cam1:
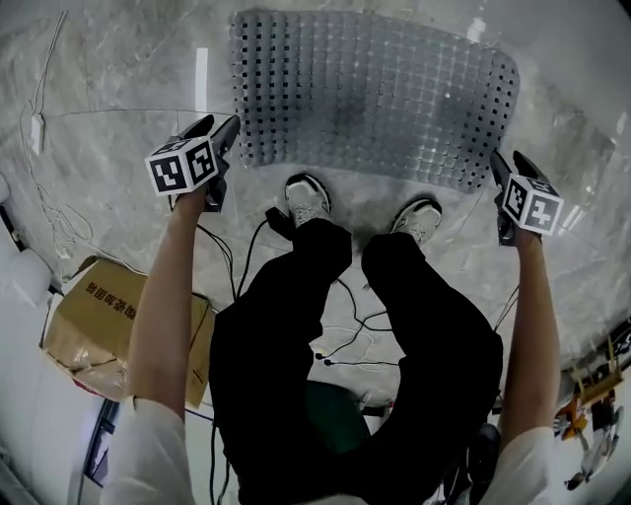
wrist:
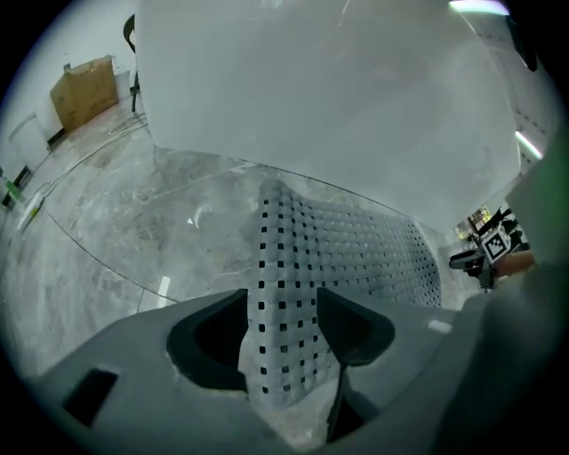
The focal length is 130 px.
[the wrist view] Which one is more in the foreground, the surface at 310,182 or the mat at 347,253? the mat at 347,253
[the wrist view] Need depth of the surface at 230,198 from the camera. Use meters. 0.275 m
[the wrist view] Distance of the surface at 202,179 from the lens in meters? 0.282 m
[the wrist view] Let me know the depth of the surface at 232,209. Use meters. 0.263 m
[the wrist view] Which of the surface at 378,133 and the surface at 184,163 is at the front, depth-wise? the surface at 378,133
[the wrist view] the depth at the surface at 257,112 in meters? 0.240 m
